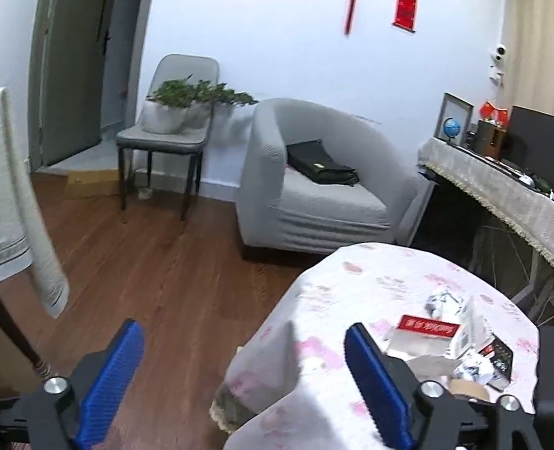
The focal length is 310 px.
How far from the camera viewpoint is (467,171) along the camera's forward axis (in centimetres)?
130.6

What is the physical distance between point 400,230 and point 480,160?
708 millimetres

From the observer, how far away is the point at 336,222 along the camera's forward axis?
1226mm

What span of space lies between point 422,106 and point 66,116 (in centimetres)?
254.3

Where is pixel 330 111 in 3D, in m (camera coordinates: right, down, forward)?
(0.301, -0.616, 1.574)

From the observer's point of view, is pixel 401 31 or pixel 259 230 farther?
pixel 401 31

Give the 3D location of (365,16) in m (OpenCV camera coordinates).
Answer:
(0.526, -1.166, 1.381)

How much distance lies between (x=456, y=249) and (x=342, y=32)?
142.3cm

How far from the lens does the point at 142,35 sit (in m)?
1.386

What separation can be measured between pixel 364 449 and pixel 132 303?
93.9cm

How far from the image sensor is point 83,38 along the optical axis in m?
1.748

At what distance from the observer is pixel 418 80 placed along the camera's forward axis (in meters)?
1.540

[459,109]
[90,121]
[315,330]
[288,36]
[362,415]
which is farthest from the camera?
[90,121]

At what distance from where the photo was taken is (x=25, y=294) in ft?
2.626

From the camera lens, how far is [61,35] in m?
1.488

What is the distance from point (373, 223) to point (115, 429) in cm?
118.2

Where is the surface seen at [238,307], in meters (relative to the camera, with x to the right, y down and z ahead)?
(-0.133, 0.292, 1.058)

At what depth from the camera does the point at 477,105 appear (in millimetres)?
1574

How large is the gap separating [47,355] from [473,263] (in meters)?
2.103

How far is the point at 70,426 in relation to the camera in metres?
0.054

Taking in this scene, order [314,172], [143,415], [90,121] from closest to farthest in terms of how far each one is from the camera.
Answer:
1. [143,415]
2. [314,172]
3. [90,121]

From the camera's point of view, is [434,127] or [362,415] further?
[434,127]

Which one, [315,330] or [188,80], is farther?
[188,80]
